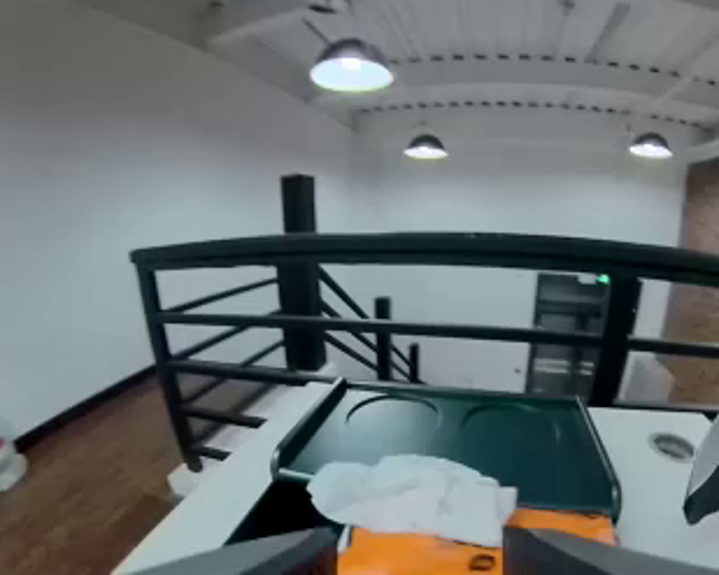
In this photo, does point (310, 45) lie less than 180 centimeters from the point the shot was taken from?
Nope.
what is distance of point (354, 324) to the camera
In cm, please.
~99.5 centimeters.
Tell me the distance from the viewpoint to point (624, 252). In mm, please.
~677 millimeters.
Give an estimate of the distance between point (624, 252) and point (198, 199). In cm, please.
~290.2 centimeters.
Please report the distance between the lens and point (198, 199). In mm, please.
~2799 millimeters.
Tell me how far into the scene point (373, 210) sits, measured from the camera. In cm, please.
~463.7 centimeters.
